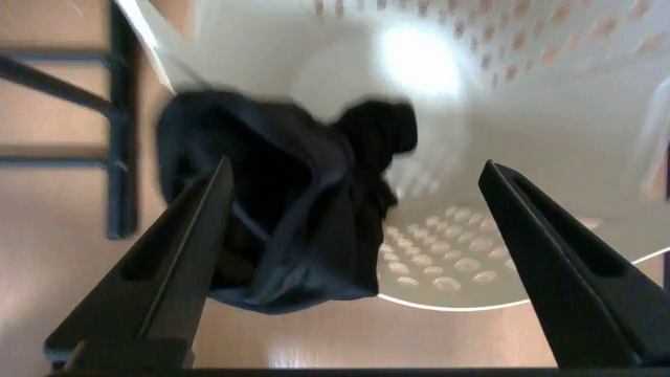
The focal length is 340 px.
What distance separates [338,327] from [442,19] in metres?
0.499

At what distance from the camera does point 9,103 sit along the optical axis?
516 mm

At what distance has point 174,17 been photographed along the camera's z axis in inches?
20.82

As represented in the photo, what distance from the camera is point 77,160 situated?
1.708 ft

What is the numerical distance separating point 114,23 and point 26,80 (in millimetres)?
167

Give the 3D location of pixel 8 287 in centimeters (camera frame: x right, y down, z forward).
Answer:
(-50.9, 15.0, 51.6)

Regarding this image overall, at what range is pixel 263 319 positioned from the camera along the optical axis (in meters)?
0.543

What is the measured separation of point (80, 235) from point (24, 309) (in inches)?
5.63

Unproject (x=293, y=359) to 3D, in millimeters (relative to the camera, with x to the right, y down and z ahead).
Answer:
(-69, 273, 546)

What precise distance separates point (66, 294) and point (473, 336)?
0.661 meters

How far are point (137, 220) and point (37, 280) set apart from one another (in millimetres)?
176

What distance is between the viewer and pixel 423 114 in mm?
544

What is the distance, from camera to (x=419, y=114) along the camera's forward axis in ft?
1.784

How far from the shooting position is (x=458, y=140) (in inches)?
21.15

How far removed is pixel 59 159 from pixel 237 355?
416 mm

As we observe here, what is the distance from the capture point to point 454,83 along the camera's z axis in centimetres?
52.4

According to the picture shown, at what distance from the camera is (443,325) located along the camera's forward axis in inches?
22.17

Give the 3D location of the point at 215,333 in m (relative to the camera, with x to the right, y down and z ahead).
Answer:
(-0.193, 0.227, 0.536)
